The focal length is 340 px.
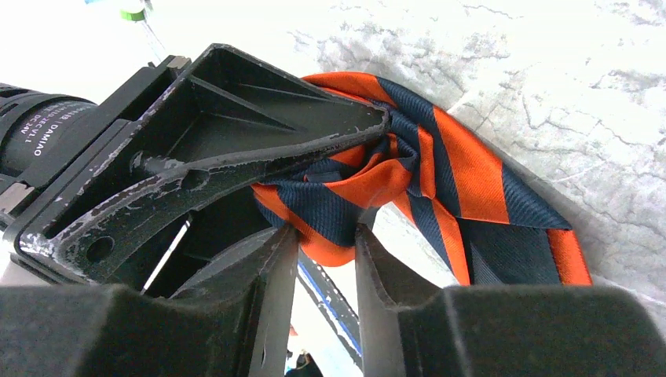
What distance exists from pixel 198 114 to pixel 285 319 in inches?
3.47

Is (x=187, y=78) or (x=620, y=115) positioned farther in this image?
(x=187, y=78)

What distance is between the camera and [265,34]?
0.738 ft

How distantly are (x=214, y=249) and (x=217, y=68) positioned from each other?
0.256 feet

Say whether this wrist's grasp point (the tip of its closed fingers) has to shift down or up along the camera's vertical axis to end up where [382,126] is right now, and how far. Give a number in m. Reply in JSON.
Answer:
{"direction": "up", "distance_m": 0.043}

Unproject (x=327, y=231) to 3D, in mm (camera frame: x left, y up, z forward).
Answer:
(5, -17, 134)

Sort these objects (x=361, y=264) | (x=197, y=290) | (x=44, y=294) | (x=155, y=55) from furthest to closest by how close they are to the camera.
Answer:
(x=155, y=55) > (x=361, y=264) > (x=197, y=290) > (x=44, y=294)

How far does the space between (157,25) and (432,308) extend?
0.669 metres

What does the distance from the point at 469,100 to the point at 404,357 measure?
9.2 centimetres

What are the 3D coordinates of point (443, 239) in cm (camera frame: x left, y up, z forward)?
(-4.4, -2.2, 14.3)

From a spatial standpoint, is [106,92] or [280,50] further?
[106,92]

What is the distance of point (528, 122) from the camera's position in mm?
101

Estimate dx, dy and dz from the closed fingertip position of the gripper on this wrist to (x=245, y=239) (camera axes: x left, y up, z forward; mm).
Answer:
(37, -5, 4)

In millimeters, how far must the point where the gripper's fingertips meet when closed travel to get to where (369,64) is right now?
75

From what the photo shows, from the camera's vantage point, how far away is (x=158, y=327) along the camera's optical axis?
1.55 inches

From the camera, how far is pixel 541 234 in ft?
0.350

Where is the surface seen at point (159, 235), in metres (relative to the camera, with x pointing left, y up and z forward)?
(0.075, -0.020, 0.142)

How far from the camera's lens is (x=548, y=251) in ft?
0.349

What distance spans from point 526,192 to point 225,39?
0.922ft

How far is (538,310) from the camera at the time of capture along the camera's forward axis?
3.2cm

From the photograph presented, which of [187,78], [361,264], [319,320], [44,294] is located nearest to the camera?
[44,294]

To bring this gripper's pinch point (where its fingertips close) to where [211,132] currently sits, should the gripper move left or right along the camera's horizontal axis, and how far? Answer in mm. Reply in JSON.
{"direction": "left", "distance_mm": 44}

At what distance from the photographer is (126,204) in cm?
9.9

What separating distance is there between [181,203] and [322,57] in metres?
0.108

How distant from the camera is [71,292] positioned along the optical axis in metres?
0.033

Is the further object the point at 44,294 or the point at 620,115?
the point at 620,115

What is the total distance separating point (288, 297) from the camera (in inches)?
4.40
